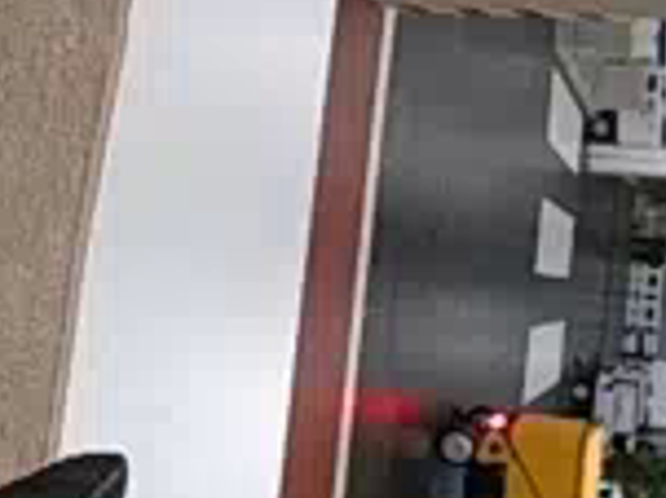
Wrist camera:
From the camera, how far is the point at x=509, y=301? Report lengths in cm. roughly 589.4 centimetres
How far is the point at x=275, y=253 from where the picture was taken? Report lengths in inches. roughly 22.7 inches
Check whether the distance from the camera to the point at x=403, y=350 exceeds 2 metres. yep
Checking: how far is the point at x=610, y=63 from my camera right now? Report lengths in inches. roughly 312.1 inches
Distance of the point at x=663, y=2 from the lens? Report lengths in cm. roughly 260.5 centimetres
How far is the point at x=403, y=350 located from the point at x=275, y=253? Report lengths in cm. roughly 333.3 centimetres
